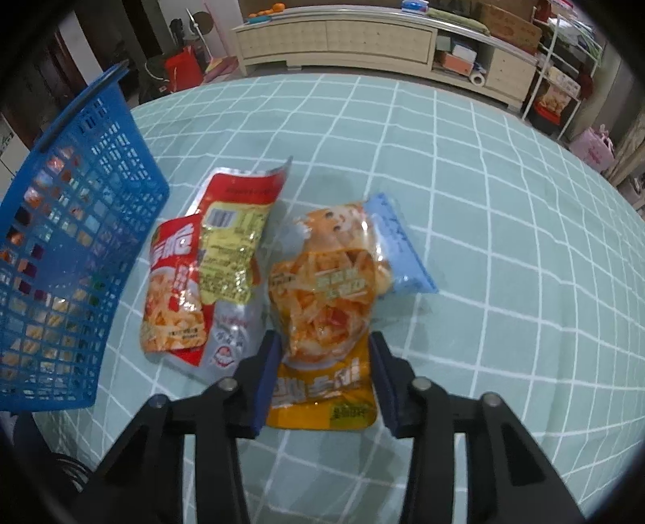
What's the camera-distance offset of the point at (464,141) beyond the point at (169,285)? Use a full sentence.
The distance from the camera to the point at (464,141) exceeds that to the point at (169,285) by 4.7 centimetres.
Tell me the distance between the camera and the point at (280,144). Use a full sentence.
Relative to the camera, the point at (280,144) sits at a depth of 17.4 centimetres.
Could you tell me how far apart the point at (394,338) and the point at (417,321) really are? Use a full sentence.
The Euclidean distance from the point at (394,338) to the point at (417,321) measures 1.5 centimetres.
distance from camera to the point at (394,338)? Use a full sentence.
The point at (394,338) lies at roughly 11.5 centimetres from the camera.
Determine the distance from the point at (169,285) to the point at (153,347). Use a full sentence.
Taking depth into account, the point at (169,285) and the point at (153,347) are 3.7 centimetres apart.
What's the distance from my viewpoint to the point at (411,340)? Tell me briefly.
The point at (411,340) sits 11.4 centimetres from the camera.
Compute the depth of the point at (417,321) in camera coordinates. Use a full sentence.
Looking through the camera, the point at (417,321) is about 11.7 centimetres away.
